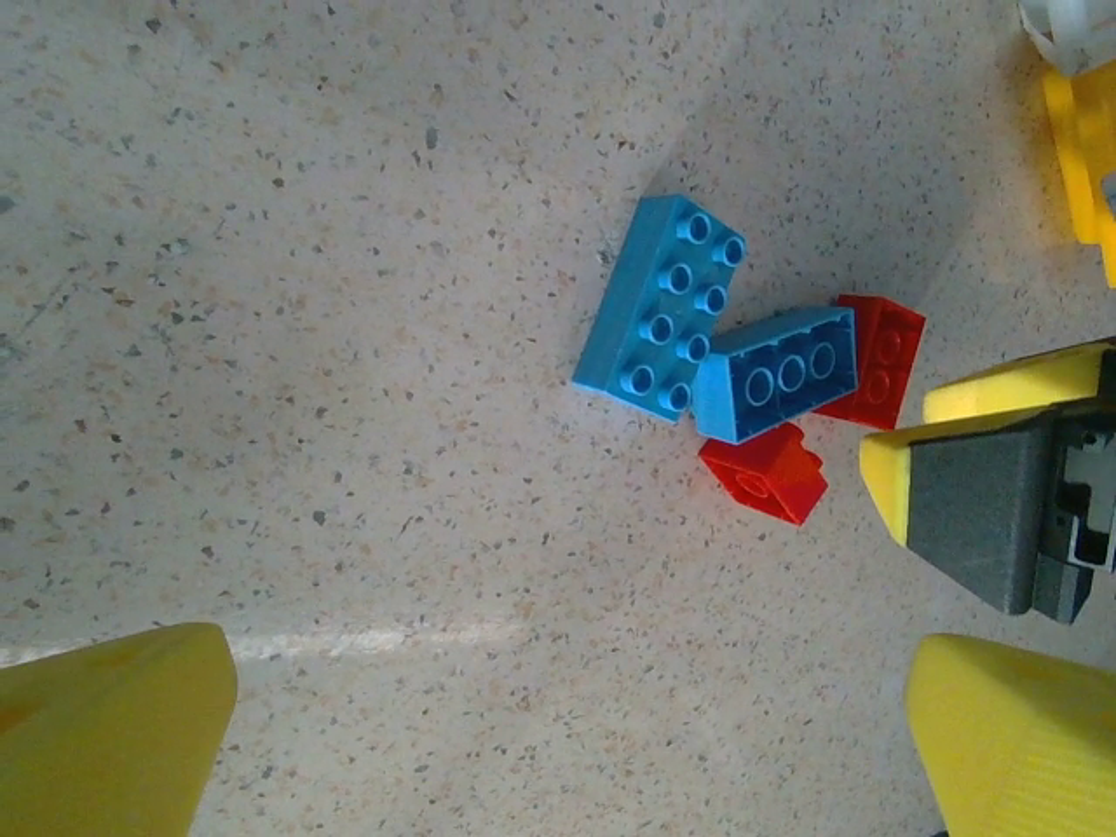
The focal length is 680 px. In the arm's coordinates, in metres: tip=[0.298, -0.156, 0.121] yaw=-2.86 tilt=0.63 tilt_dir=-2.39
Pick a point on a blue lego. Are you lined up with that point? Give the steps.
Blue lego: at (665, 300)
Going straight down, the gripper lands at: (347, 475)
Error right in the image ≈ 0.091 m
Error up in the image ≈ 0.047 m
Image right, in the arm's axes = (cos(yaw), sin(yaw)) = (cos(-2.86), sin(-2.86)) = (-0.961, -0.278)
Image up, in the arm's axes = (-sin(yaw), cos(yaw)) = (0.278, -0.961)
Move = error right × image right + error up × image up = 0.091 × (-0.961, -0.278) + 0.047 × (0.278, -0.961) = (-0.074, -0.070) m
New position = tip + move = (0.298, -0.156) + (-0.074, -0.070) = (0.224, -0.226) m
Distance to move = √((-0.074)² + (-0.070)²) = 0.102 m
Lined up (within 0.02 m)? 0.102 ≥ 0.02, so no
